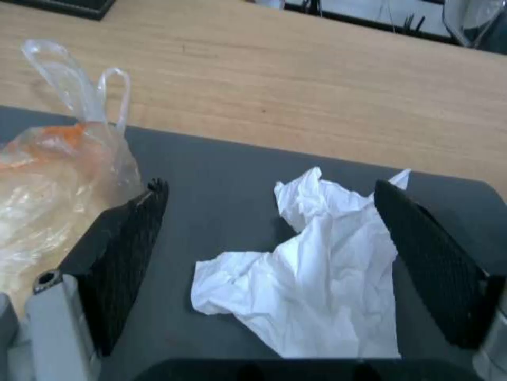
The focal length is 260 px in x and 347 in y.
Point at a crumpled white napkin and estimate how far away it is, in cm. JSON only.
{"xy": [316, 281], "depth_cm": 13.0}
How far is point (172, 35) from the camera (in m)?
0.291
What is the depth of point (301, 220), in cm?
16.5
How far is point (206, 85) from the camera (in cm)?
25.3
